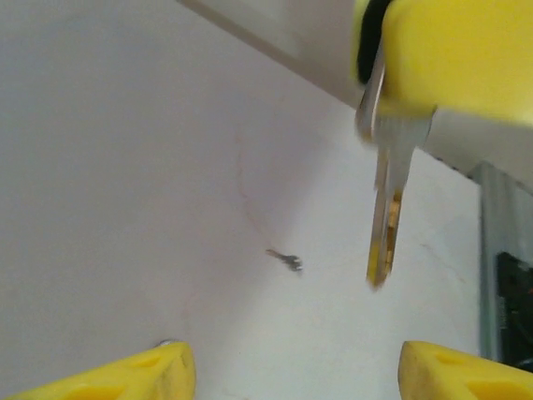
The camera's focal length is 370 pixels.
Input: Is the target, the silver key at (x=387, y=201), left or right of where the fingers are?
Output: Right!
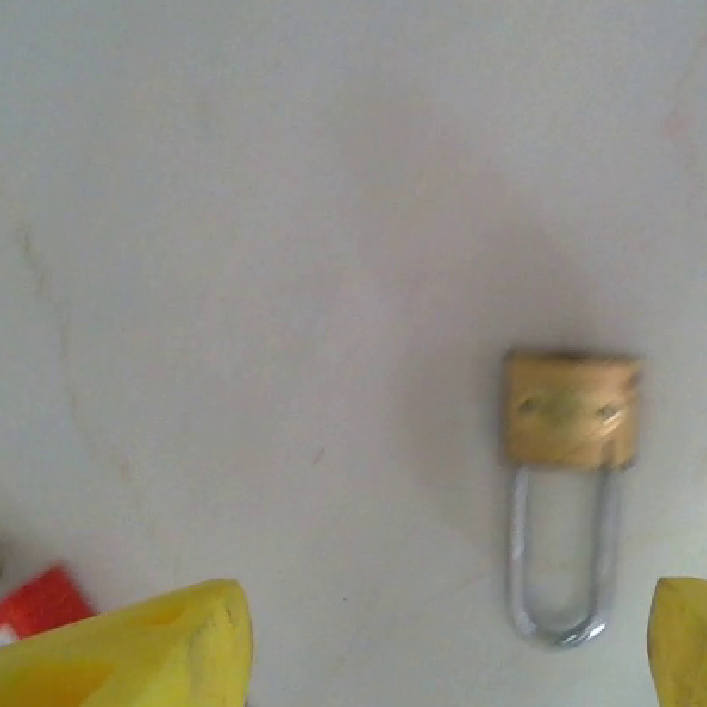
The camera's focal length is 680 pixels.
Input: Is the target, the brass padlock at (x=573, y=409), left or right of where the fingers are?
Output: Right!
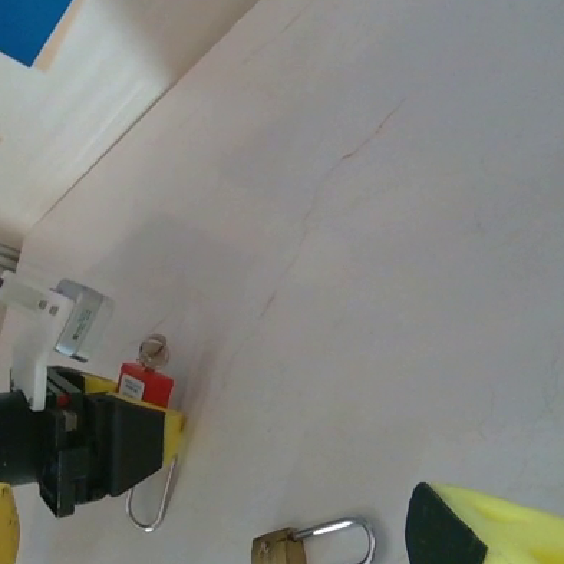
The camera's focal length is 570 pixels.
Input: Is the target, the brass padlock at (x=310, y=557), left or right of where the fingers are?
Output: Right!
